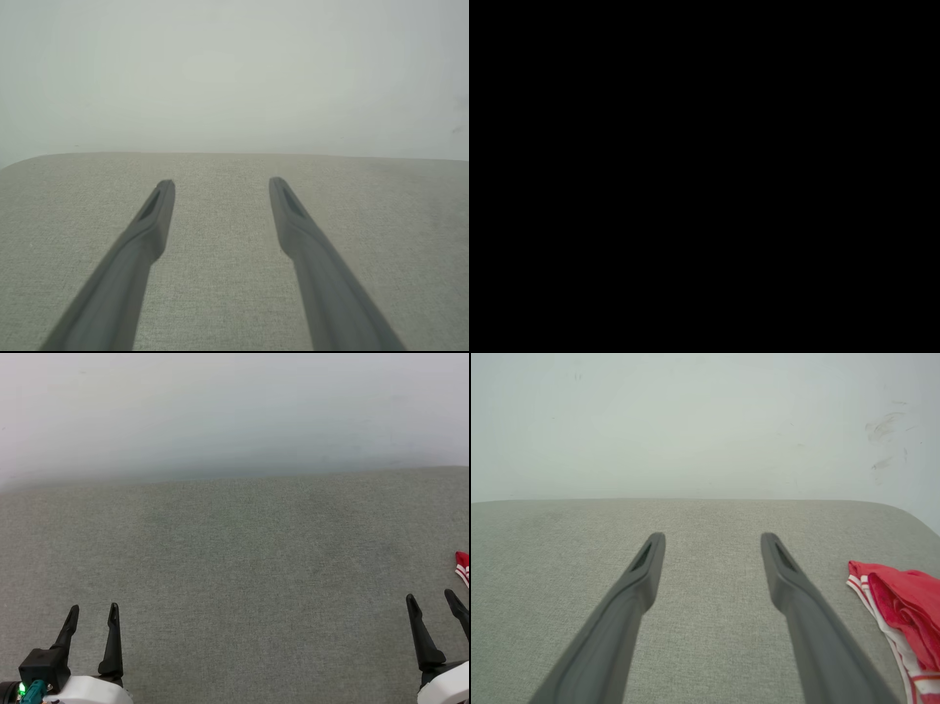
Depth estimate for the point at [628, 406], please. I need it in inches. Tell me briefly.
23.7 inches.

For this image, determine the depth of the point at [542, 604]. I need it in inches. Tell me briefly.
Maybe 10.9 inches.

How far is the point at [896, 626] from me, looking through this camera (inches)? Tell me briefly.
Looks like 8.2 inches.

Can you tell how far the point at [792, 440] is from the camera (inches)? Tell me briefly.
About 23.2 inches from the camera.

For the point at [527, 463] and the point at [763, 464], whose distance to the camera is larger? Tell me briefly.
Looks like the point at [527, 463].

